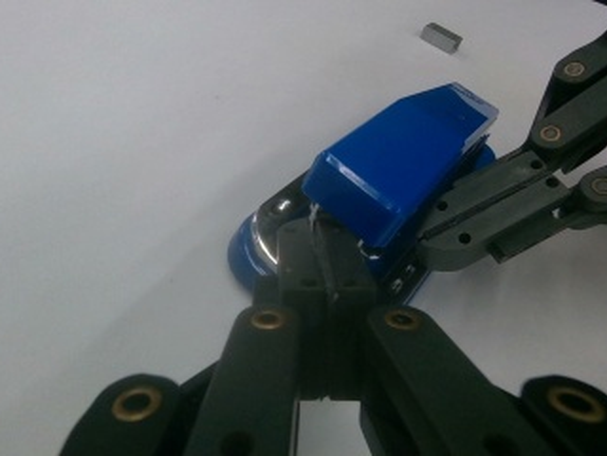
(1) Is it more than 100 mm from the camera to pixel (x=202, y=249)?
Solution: yes
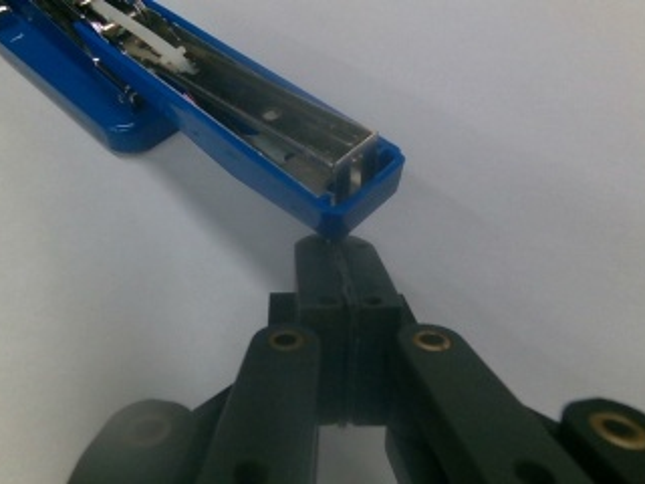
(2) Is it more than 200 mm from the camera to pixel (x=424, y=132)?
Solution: no
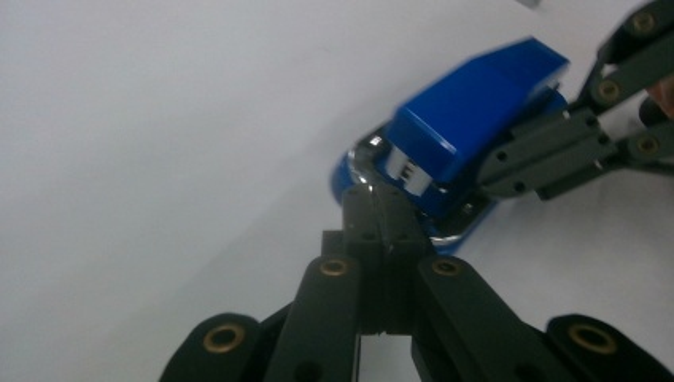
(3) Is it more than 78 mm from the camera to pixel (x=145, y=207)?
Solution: yes
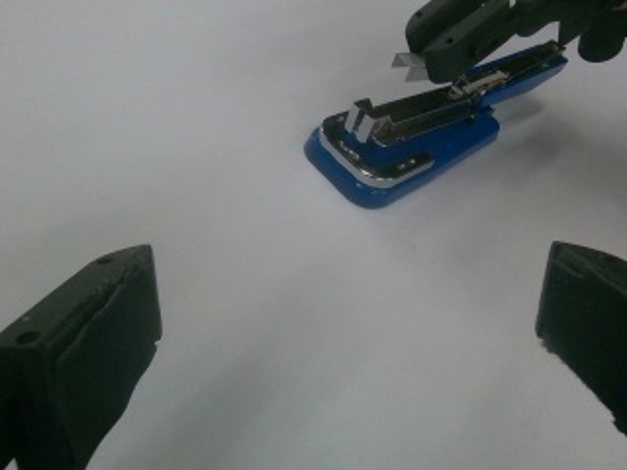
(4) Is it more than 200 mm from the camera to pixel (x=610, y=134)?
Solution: yes
